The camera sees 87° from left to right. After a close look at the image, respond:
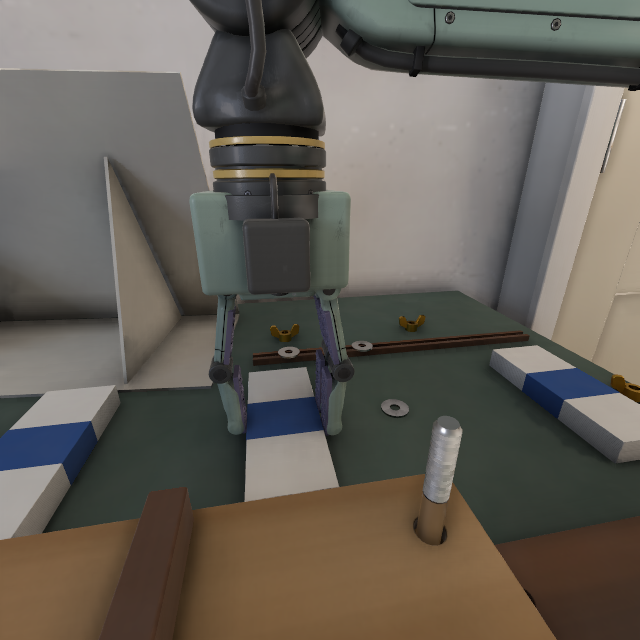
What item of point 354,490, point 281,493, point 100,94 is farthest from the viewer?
point 100,94

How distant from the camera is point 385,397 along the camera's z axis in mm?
310

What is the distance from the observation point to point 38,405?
26.8 centimetres

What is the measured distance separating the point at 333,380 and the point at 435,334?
0.251m

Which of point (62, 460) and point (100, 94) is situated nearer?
point (62, 460)

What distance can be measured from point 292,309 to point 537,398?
1.112ft

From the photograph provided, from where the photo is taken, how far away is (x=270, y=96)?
0.150 m

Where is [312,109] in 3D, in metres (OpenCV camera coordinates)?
(-0.003, -0.098, 0.155)

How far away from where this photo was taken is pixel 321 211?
177 millimetres

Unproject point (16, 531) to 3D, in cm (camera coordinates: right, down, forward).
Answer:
(-15.6, 10.9, 17.2)

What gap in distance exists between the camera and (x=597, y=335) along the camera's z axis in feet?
1.990

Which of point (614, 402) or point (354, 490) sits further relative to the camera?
point (614, 402)

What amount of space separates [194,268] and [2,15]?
14.33 inches

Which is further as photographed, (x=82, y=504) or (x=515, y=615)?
(x=82, y=504)

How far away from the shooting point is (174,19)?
420mm

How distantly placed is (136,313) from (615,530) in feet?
1.313

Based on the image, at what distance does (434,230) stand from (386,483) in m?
0.538

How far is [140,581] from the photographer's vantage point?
3.25 inches

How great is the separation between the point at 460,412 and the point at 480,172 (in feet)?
1.485

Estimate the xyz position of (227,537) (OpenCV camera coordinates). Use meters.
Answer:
(-0.030, 0.071, 0.109)

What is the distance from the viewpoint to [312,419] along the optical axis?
25.1cm

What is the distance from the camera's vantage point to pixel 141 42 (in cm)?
42.3

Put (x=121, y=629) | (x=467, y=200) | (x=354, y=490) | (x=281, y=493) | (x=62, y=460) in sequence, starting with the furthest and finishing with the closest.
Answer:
(x=467, y=200) → (x=62, y=460) → (x=281, y=493) → (x=354, y=490) → (x=121, y=629)
